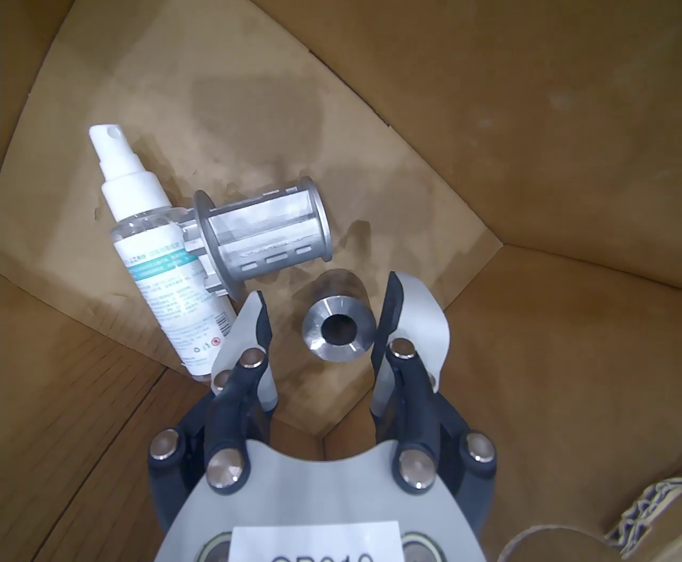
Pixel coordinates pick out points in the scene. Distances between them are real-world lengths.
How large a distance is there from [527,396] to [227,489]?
0.462ft

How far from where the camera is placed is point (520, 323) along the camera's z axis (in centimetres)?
15.2

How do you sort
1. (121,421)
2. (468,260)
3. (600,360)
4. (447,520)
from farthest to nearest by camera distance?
(468,260)
(121,421)
(600,360)
(447,520)

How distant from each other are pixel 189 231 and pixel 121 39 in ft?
0.383

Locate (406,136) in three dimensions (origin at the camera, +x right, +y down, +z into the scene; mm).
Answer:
(45, -93, 158)

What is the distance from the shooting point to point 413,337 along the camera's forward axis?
0.092m

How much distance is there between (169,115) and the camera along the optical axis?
141 mm

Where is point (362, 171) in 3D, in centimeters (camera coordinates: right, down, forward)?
(1.8, -7.3, 16.7)

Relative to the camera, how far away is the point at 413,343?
3.40 inches

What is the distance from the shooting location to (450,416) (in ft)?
0.249

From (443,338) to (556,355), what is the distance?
84mm

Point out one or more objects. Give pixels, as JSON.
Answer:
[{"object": "steel ring", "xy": [336, 327]}, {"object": "mesh filter", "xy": [265, 236]}]

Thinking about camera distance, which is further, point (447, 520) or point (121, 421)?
point (121, 421)

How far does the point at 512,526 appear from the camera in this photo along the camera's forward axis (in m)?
0.103

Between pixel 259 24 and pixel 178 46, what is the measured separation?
0.046 meters

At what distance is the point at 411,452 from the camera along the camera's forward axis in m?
0.064

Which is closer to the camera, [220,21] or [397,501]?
[397,501]

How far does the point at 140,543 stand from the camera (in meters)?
0.107
